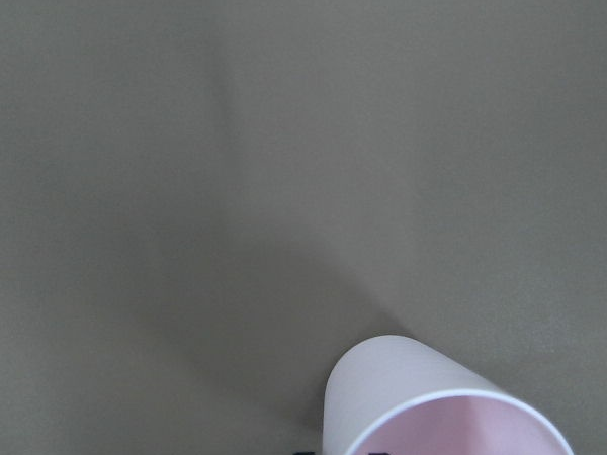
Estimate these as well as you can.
**How far into the scene is pixel (x=292, y=67), counting from the camera in inches? Reply in plain English.**
Roughly 7.8 in from the viewpoint.

**Tell me how far it is between pixel (x=292, y=67) and pixel (x=230, y=358). In inches, please. Reply in plain English.**
Roughly 5.1 in.

**How far does the camera sit from pixel (x=396, y=134) in inches? Reply in plain English.**
Around 8.0 in.

**Depth estimate for pixel (x=246, y=269), please. In inches, please. Reply in plain English.**
About 8.1 in from the camera.

**At what distance from the camera does pixel (x=332, y=371) appear in inches? Reply in plain English.**
8.3 in.

